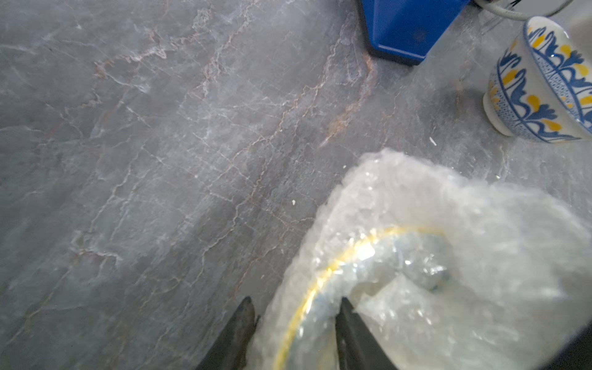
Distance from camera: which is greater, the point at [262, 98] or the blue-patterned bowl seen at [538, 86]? The blue-patterned bowl seen at [538, 86]
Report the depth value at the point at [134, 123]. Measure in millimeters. 110mm
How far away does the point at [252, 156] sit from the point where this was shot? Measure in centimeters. 12.6cm
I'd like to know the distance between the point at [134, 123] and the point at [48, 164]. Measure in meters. 0.038m
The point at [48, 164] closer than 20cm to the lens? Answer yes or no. Yes
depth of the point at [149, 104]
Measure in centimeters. 11.5cm
